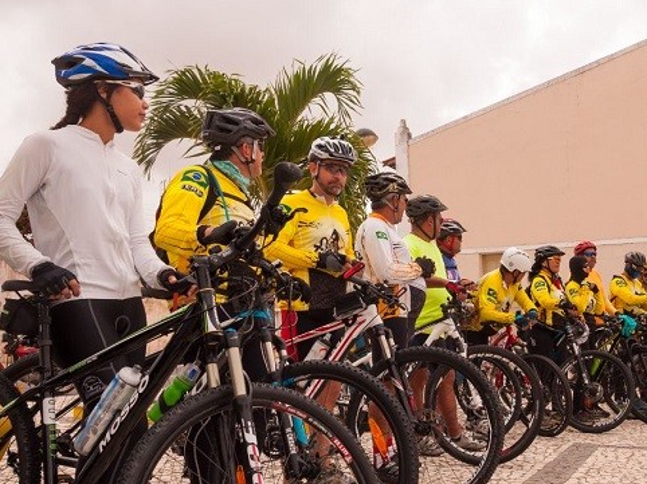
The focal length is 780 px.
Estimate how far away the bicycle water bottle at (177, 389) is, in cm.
267.0
